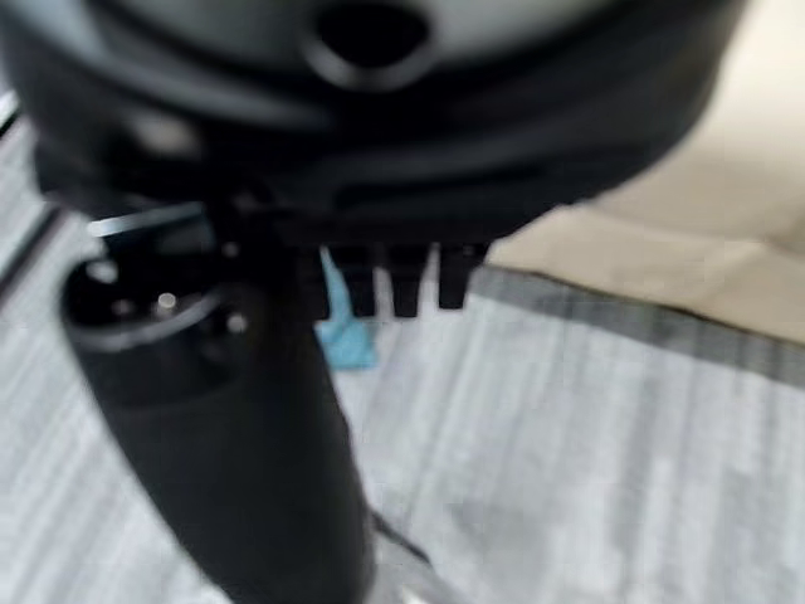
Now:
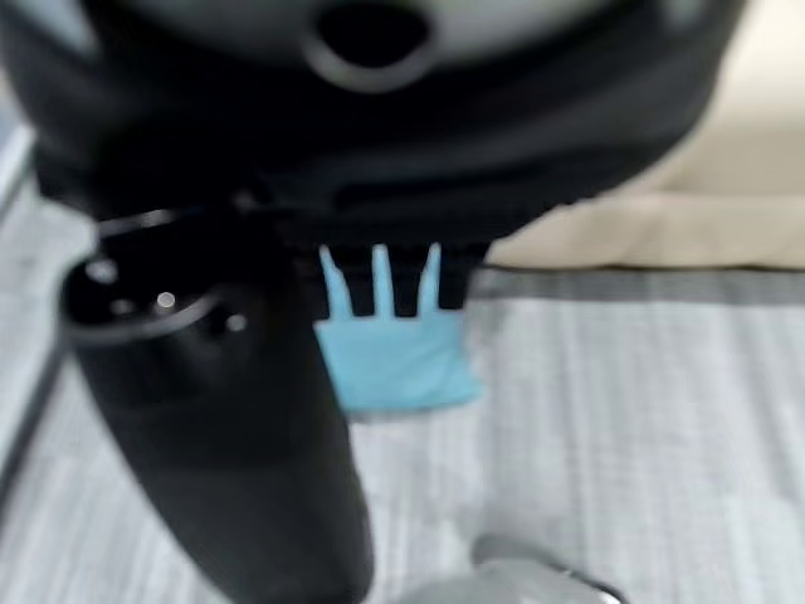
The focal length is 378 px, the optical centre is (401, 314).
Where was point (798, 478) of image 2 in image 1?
[631, 516]
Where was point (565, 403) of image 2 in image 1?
[454, 392]
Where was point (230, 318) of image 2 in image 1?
on the gripper
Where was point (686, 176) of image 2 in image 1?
[591, 209]
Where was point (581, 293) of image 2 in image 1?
[508, 296]
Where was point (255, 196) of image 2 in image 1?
on the gripper
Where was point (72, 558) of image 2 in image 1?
[22, 411]
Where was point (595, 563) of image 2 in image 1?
[426, 531]
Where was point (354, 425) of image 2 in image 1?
hidden
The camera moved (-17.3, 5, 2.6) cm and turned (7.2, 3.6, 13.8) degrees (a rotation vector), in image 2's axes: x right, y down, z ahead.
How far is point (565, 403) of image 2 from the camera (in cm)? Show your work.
Same point in image 1: (454, 392)
Lens distortion: small
Corrected for the turn = (454, 392) rotated by (-7.2, -3.6, -13.8) degrees = (455, 429)
Parallax in x = 455 − 565 = -110 px
Pixels from centre = 455 − 401 = 54 px
Depth = (focal length × move right − pixels from centre × move ahead) / parallax = (378 × (-17.3) − 54 × 2.6) / (-110) = (-6539.4 − 140.4) / (-110) = -6679.8 / (-110) = 60.7 cm
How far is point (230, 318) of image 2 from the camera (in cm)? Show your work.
Same point in image 1: it moves with the camera, so can't triangulate
Estimated depth ≈ 6.6 cm
